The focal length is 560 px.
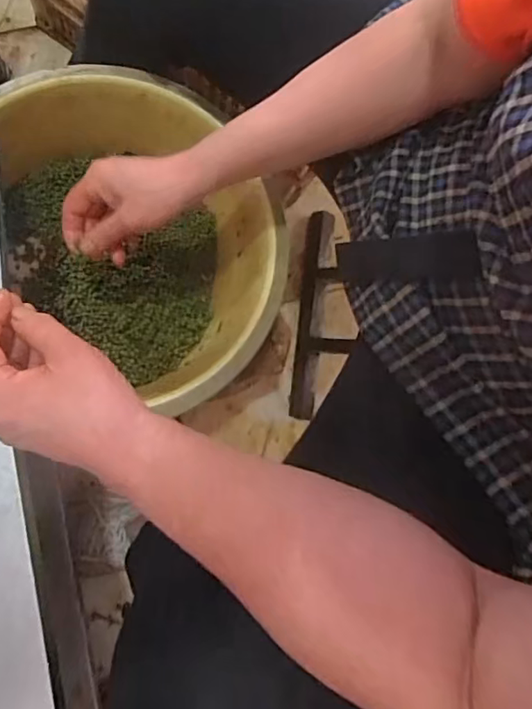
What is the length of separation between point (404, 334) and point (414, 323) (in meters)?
0.015

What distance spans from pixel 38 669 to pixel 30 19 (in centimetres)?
99.6

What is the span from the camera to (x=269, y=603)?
0.334 m

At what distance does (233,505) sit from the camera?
322mm

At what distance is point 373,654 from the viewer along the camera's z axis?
329mm

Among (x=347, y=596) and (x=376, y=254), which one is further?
(x=376, y=254)

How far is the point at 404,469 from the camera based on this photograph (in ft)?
2.701

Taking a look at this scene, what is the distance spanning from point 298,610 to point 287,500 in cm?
5.0

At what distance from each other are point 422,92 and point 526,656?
324 millimetres

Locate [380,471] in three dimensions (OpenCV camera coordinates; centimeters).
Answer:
(13.4, 12.9, 82.5)

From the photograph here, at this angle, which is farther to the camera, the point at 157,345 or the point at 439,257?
the point at 157,345

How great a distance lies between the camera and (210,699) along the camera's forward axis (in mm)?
827

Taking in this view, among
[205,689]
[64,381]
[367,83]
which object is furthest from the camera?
[205,689]

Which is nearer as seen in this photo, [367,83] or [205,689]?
[367,83]

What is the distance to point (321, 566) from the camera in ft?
1.063

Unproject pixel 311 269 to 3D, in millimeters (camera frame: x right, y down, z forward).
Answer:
(64, -159, 937)

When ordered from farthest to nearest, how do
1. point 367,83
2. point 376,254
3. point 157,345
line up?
point 157,345 > point 376,254 > point 367,83

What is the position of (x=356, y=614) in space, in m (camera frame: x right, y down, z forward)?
(0.037, 0.116, 0.323)

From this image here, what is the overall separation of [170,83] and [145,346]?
0.953 ft

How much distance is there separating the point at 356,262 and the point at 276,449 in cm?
48.5

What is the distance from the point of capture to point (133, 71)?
1.761 ft

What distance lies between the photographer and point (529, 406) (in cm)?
42.2

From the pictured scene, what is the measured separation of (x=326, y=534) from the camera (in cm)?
33.5
